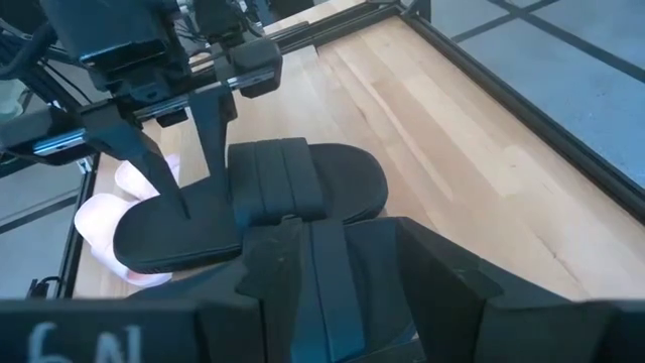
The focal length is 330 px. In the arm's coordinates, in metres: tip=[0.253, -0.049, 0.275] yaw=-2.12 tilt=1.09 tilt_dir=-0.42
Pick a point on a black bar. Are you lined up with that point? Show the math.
Black bar: at (610, 179)
Where the gripper would land if it went straight down: below the image
Error right in the image ≈ 0.276 m
Error up in the image ≈ 0.201 m
Image right, in the arm's axes = (cos(yaw), sin(yaw)) = (cos(-2.12), sin(-2.12)) = (-0.522, -0.853)
Image up, in the arm's axes = (-sin(yaw), cos(yaw)) = (0.853, -0.522)
Move = error right × image right + error up × image up = 0.276 × (-0.522, -0.853) + 0.201 × (0.853, -0.522) = (0.027, -0.340) m
New position = tip + move = (0.253, -0.049) + (0.027, -0.340) = (0.280, -0.389) m
Distance to move = √(0.027² + (-0.340)²) = 0.341 m
Lined up (within 0.02 m)? 0.341 ≥ 0.02, so no
